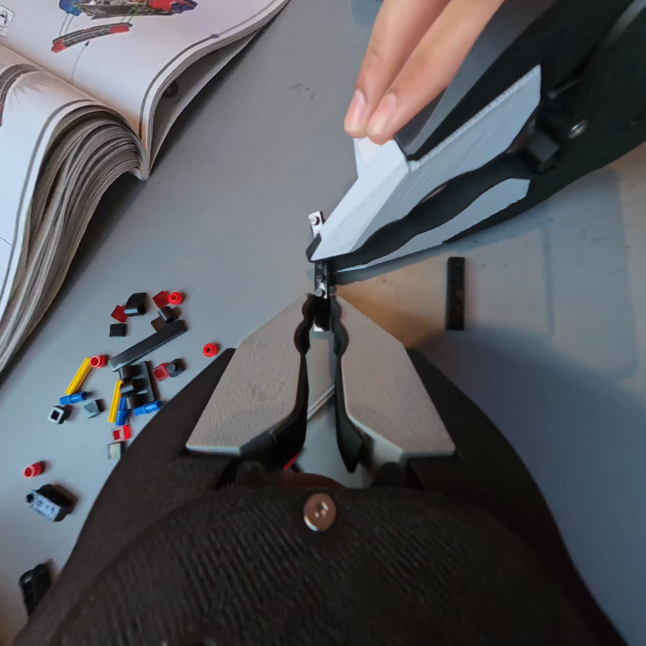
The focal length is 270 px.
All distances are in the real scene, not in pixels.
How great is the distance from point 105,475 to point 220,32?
0.275 m

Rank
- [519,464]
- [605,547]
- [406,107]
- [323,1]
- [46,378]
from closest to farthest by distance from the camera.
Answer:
1. [519,464]
2. [406,107]
3. [605,547]
4. [46,378]
5. [323,1]

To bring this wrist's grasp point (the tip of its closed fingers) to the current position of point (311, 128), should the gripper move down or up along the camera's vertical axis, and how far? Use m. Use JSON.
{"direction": "up", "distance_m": 0.110}

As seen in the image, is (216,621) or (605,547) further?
(605,547)

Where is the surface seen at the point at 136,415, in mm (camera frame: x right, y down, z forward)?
(-104, 51, 152)

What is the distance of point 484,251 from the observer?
15.2cm

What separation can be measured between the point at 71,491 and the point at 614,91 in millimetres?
295

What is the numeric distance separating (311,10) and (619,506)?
34.1 cm

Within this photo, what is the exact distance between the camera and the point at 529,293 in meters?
0.146

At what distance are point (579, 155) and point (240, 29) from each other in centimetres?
20.9

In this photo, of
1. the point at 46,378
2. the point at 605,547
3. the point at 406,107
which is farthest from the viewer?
the point at 46,378

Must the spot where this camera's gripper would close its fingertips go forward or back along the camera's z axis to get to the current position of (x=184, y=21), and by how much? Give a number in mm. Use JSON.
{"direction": "forward", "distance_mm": 20}

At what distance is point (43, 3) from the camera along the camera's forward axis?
172mm

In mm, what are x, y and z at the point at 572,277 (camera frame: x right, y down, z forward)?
(134, -24, 145)

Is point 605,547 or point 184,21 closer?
point 605,547

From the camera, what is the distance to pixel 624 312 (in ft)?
0.460

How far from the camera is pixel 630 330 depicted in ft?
0.454

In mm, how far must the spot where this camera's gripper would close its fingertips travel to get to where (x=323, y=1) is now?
211

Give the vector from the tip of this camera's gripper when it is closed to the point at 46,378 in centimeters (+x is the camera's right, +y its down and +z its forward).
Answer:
(-16.6, 4.8, 1.1)

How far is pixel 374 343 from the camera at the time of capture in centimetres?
9.8

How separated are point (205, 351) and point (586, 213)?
0.225 meters

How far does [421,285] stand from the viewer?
15.2 centimetres

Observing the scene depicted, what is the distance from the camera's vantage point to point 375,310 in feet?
0.500

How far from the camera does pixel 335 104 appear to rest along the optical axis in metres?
0.175

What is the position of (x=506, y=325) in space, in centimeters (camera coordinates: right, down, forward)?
(9.8, 0.1, 14.5)

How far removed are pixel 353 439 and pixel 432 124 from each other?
0.323 ft

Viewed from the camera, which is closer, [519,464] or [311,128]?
[519,464]
